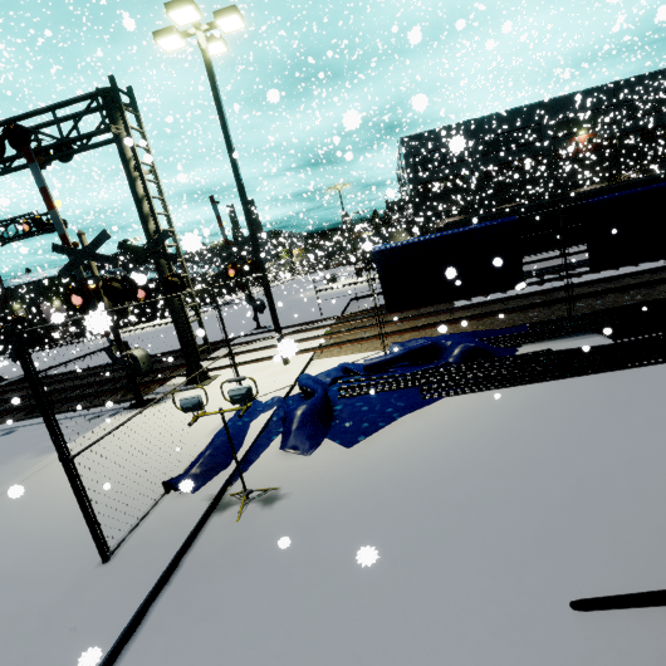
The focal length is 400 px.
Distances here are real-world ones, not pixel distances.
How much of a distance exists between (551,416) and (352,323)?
12.1 meters

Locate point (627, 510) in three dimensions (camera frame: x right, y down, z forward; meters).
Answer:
(3.08, 1.86, 4.03)

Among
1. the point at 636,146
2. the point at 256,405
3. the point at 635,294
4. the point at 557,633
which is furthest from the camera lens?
the point at 636,146

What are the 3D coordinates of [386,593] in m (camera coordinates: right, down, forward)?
(0.52, 2.50, 3.75)

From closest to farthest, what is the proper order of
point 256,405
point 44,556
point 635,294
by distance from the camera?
point 44,556 → point 256,405 → point 635,294

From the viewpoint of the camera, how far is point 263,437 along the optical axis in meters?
8.01

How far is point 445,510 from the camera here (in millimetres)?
4692

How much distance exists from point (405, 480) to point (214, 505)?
2.84m

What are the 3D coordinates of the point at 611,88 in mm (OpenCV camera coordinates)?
(31431, -27427, 45294)

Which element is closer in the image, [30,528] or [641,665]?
[641,665]

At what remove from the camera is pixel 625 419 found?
5732 mm

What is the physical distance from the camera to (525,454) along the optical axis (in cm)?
545

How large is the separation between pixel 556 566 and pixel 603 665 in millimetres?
907

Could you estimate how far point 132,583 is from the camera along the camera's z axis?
4.52 meters

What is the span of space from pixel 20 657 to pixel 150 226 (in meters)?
10.8

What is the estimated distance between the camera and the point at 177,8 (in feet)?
33.9

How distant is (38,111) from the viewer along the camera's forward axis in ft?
38.6

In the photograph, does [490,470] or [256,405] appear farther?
[256,405]

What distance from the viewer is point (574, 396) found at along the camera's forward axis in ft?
22.2

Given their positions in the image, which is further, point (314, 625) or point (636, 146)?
point (636, 146)

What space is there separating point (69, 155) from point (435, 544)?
1467 centimetres

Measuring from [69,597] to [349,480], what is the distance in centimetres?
357

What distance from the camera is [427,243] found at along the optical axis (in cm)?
1117
